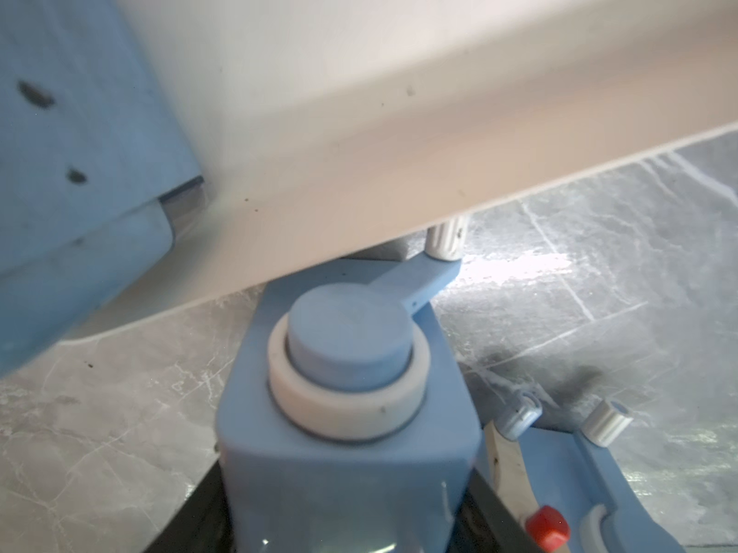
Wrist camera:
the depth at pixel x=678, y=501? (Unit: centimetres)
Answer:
21.4 centimetres
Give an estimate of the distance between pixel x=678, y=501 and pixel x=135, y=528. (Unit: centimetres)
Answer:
37.0 centimetres
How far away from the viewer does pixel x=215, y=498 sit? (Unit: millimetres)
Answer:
61 millimetres
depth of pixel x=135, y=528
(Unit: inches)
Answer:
8.6 inches
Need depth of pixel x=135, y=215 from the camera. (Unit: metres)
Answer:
0.066 metres
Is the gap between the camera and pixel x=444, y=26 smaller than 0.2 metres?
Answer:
Yep
